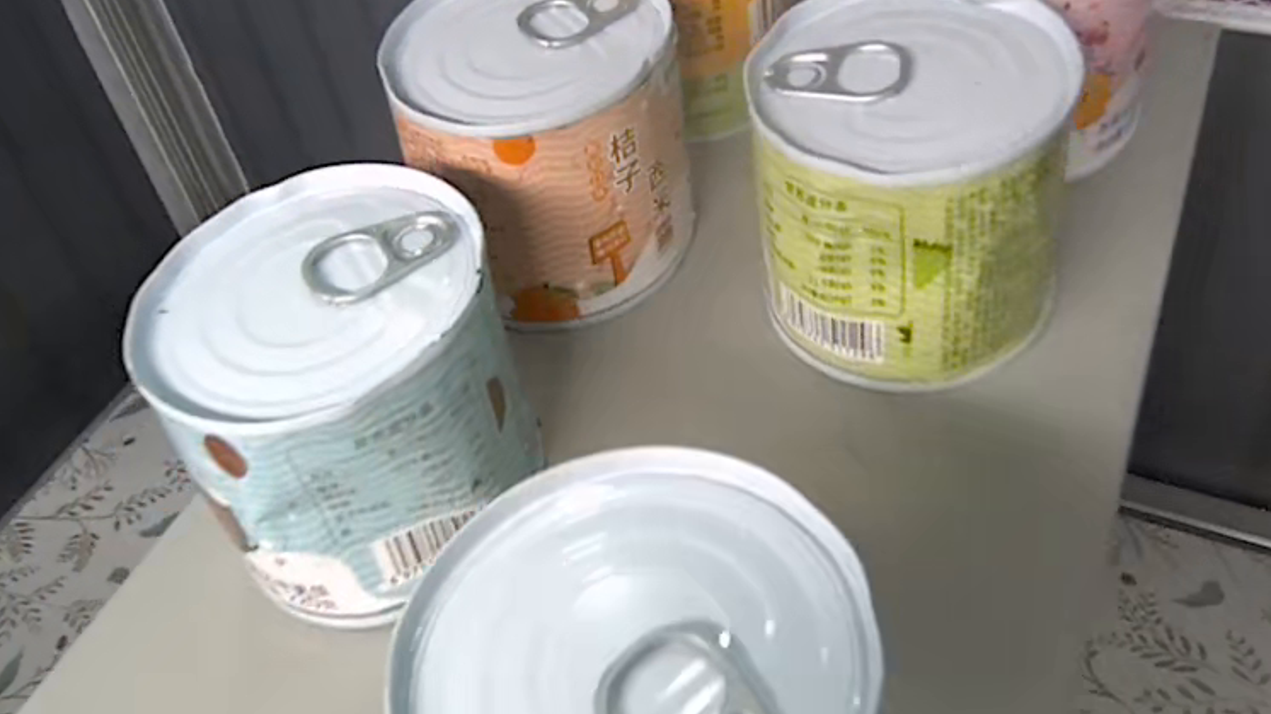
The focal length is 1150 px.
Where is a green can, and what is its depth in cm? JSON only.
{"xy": [912, 86], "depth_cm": 25.8}
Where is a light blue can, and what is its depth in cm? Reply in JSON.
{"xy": [321, 370], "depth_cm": 22.2}
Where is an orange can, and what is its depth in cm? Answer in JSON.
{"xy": [525, 58], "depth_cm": 28.7}
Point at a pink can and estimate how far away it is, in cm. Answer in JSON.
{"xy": [639, 648], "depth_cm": 17.1}
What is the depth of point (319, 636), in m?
0.254
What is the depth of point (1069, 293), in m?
0.294
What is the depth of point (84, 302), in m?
0.858
